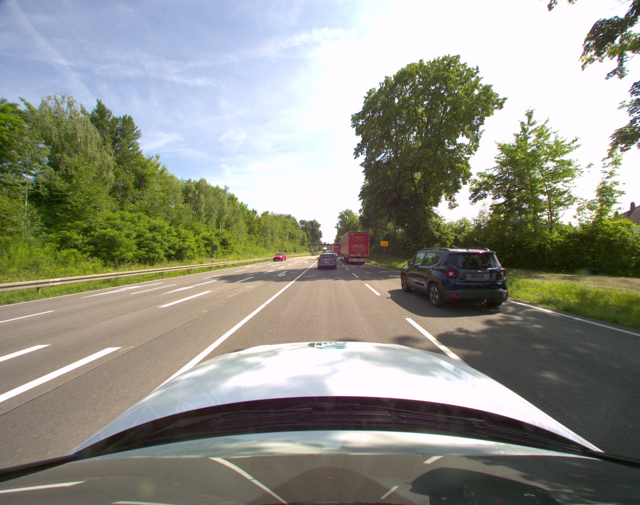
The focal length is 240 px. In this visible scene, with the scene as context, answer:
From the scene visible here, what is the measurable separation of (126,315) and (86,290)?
31.2ft

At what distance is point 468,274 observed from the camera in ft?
18.4

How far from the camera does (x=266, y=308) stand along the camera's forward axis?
6.66 m

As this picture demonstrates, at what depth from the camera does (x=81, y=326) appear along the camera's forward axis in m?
5.63

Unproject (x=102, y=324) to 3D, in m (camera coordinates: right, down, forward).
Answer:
(-5.33, 1.74, 5.75)

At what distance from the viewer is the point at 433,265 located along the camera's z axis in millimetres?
6939

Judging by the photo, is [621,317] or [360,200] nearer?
[621,317]

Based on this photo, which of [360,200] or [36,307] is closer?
[36,307]

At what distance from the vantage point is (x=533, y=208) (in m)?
17.4

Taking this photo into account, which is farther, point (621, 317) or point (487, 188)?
point (487, 188)

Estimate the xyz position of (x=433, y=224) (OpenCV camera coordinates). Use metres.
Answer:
(9.96, -2.43, 21.84)

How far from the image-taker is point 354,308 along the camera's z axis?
6.61m

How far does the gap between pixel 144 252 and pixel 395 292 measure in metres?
24.6

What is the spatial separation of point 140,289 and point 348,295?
442 inches

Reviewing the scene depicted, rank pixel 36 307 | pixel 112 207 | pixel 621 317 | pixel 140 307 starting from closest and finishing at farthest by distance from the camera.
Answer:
pixel 621 317
pixel 140 307
pixel 36 307
pixel 112 207

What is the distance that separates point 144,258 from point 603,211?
114ft

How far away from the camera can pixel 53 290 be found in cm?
1205

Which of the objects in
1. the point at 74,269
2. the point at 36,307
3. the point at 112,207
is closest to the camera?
the point at 36,307

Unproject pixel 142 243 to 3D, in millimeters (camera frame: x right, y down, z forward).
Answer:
(-17580, -727, 23070)

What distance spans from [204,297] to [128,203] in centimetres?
2892

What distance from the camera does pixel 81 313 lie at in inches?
282

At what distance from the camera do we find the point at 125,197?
110ft

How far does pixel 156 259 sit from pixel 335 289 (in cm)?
2201
